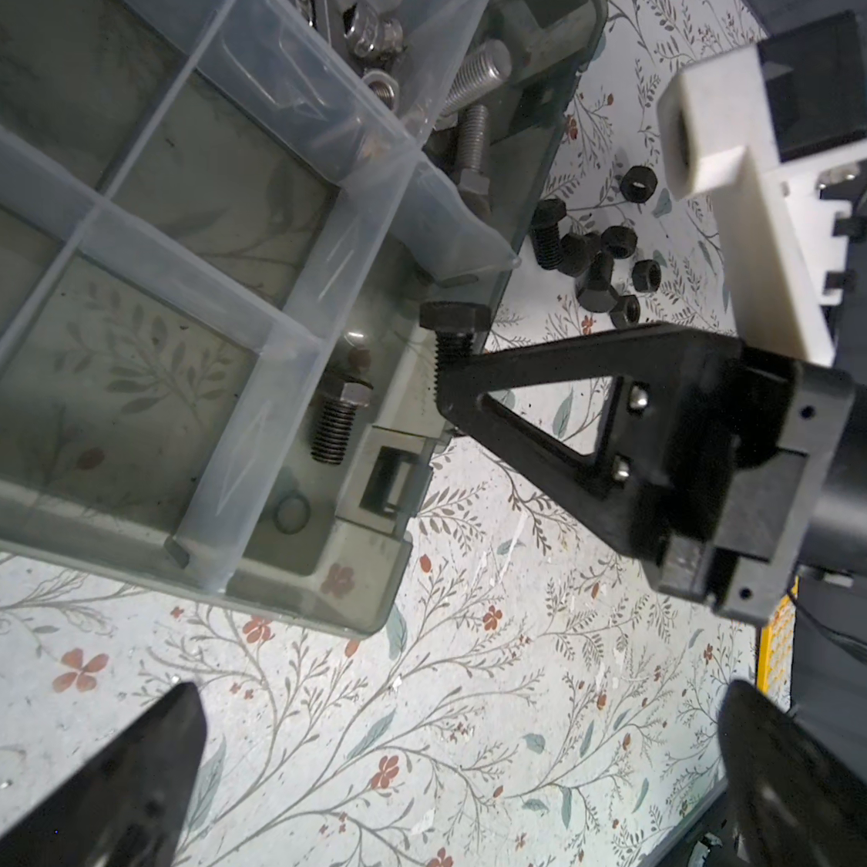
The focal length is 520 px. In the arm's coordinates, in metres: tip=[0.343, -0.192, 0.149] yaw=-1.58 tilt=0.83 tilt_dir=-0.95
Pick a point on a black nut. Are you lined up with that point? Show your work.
Black nut: pixel (637, 185)
Where the gripper would land, going straight down: (217, 556)
Error right in the picture ≈ 0.268 m
Error up in the picture ≈ 0.192 m
Picture right, in the arm's axes = (cos(yaw), sin(yaw)) = (cos(-1.58), sin(-1.58)) = (-0.009, -1.000)
Picture up, in the arm's axes = (-sin(yaw), cos(yaw)) = (1.000, -0.009)
Move = error right · picture right + error up · picture up = 0.268 · (-0.009, -1.000) + 0.192 · (1.000, -0.009) = (0.190, -0.270) m
Target = tip + move = (0.343, -0.192) + (0.190, -0.270) = (0.533, -0.462) m
Length of the move = √(0.190² + (-0.270)²) = 0.330 m
Lined up (within 0.02 m)? 0.330 ≥ 0.02, so no
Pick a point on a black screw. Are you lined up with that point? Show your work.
Black screw: pixel (555, 213)
Where the gripper would land, going straight down: (217, 556)
Error right in the picture ≈ 0.170 m
Error up in the picture ≈ 0.151 m
Picture right, in the arm's axes = (cos(yaw), sin(yaw)) = (cos(-1.58), sin(-1.58)) = (-0.009, -1.000)
Picture up, in the arm's axes = (-sin(yaw), cos(yaw)) = (1.000, -0.009)
Move = error right · picture right + error up · picture up = 0.170 · (-0.009, -1.000) + 0.151 · (1.000, -0.009) = (0.149, -0.171) m
Target = tip + move = (0.343, -0.192) + (0.149, -0.171) = (0.492, -0.363) m
Length of the move = √(0.149² + (-0.171)²) = 0.227 m
Lined up (within 0.02 m)? 0.227 ≥ 0.02, so no
